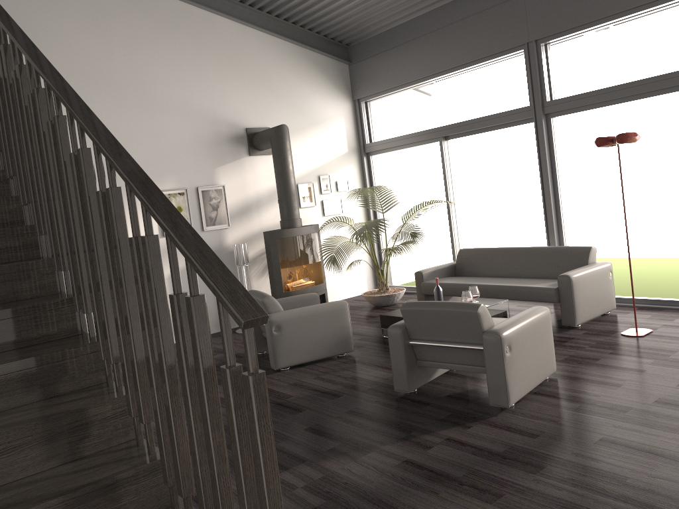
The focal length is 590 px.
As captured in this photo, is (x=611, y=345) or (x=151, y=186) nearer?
(x=151, y=186)

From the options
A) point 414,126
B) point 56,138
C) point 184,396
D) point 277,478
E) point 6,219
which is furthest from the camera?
point 414,126

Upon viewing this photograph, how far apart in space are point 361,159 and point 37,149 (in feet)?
22.8

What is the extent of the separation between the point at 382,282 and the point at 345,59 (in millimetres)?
3624

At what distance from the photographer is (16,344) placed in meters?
2.50

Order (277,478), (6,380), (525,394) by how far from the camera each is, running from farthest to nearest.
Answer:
1. (525,394)
2. (6,380)
3. (277,478)

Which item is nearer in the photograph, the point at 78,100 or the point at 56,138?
the point at 78,100

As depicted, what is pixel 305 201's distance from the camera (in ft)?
28.5

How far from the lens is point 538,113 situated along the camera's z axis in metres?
6.88

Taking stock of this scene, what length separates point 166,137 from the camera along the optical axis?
741cm

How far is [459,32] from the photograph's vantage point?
7568mm

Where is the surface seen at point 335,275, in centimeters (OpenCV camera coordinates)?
(-7, 67, 900)

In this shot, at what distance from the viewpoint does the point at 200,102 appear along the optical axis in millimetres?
7716

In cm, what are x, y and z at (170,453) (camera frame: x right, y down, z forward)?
(-56, 73, 194)

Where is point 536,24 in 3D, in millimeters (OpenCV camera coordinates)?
(2254, -2373, 6714)

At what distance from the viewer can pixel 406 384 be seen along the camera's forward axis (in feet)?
14.4

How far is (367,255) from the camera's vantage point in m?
9.41

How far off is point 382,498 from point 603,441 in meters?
1.31

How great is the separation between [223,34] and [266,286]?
3496 millimetres

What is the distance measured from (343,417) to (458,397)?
0.84 m

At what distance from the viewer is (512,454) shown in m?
3.26

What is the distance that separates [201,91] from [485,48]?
3671 mm

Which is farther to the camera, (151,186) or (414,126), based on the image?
(414,126)
